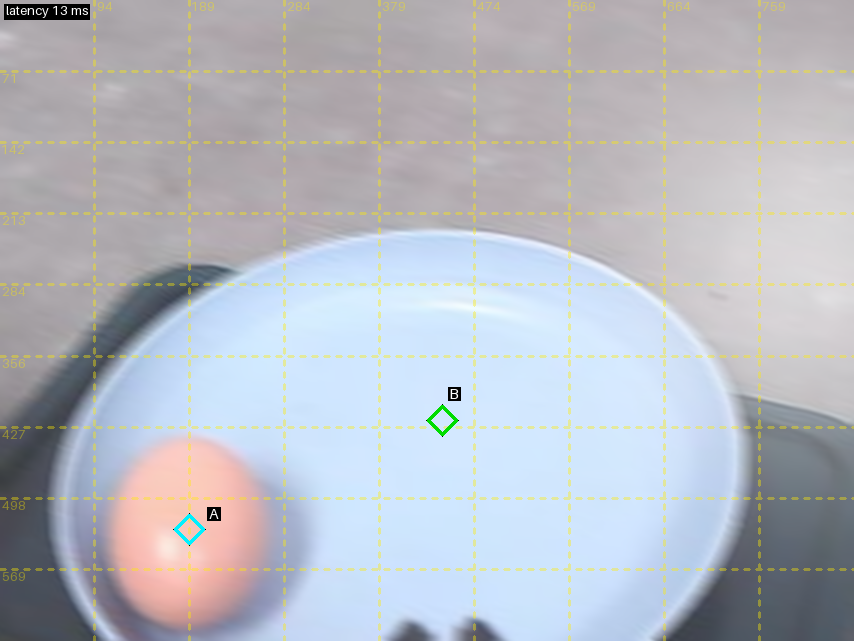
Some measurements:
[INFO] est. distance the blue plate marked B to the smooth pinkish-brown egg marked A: 9.9 centimetres
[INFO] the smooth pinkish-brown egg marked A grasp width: 4.3 centimetres
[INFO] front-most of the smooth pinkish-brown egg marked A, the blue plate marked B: The smooth pinkish-brown egg
